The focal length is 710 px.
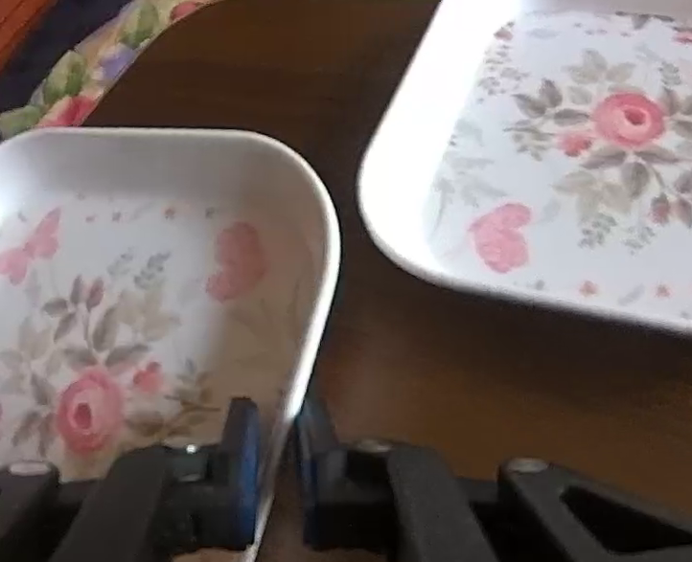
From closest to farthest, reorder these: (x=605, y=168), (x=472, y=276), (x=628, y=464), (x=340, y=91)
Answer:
(x=628, y=464) < (x=472, y=276) < (x=605, y=168) < (x=340, y=91)

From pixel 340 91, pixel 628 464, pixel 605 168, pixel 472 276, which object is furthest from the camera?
pixel 340 91

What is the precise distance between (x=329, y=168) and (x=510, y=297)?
0.088 metres

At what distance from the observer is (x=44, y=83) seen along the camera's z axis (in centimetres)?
66.6

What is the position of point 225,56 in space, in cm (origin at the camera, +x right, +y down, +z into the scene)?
(-5.0, -9.5, 28.5)

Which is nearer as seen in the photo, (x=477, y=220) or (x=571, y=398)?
(x=571, y=398)

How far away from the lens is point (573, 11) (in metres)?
0.232

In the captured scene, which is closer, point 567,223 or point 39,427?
point 39,427

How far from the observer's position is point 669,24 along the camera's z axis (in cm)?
21.5

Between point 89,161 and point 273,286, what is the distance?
0.069 m

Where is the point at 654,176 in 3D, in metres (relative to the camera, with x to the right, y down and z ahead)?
(0.088, -0.028, 0.186)

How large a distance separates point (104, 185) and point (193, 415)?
73 mm

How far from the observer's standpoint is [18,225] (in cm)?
19.1

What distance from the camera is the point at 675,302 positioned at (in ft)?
0.540

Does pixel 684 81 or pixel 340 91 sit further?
pixel 340 91

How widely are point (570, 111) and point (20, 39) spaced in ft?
2.583

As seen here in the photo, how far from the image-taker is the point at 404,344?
184 mm

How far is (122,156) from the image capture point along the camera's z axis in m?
0.182

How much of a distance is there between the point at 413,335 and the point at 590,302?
0.049 m

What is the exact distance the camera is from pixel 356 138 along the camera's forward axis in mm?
233

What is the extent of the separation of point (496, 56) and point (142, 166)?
4.96 inches

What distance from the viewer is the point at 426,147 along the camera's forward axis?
0.683 feet

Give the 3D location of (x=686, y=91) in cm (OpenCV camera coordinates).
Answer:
(10.9, -5.8, 19.9)
